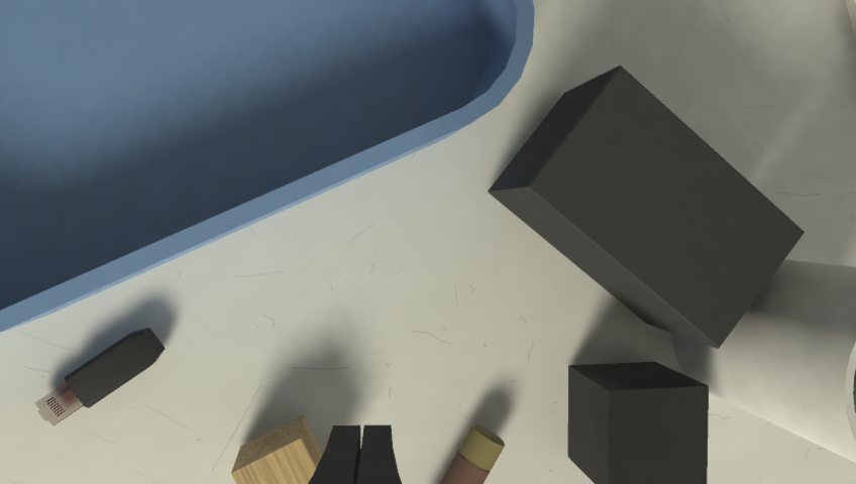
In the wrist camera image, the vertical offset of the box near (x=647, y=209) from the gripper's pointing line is 4.7 cm up.
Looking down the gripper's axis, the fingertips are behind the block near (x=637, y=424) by 8.5 cm.
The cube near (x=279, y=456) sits 24.8 cm from the camera.
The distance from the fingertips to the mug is 15.8 cm.
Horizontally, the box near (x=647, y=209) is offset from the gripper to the right.
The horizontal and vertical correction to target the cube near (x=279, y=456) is 3.8 cm left and 4.8 cm down.
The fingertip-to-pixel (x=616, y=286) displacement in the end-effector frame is 10.1 cm right, 0.9 cm up and 11.4 cm forward.
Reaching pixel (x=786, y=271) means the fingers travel 16.3 cm right, 2.0 cm up and 9.5 cm forward.
